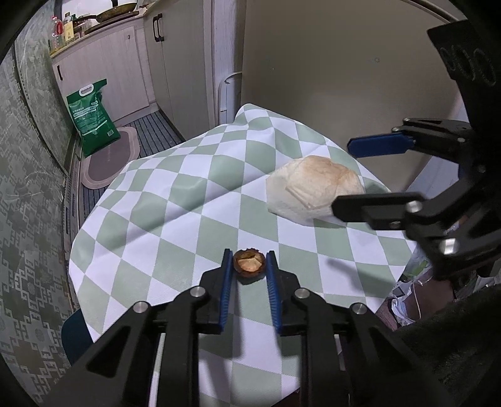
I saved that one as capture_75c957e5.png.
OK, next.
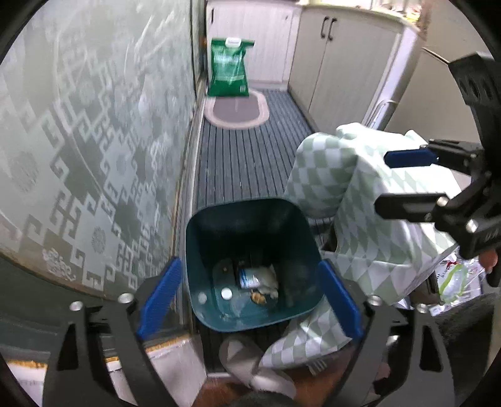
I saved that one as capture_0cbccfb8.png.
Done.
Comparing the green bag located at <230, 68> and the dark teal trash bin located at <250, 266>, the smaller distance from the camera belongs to the dark teal trash bin.
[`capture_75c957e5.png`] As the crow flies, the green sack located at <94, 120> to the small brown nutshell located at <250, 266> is 122.2cm.
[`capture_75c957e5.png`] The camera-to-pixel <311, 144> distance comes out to 18.7cm.
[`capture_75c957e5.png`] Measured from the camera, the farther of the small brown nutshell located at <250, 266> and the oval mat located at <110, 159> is the oval mat.
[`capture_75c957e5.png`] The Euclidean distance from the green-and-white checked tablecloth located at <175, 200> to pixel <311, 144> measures 14.5cm.
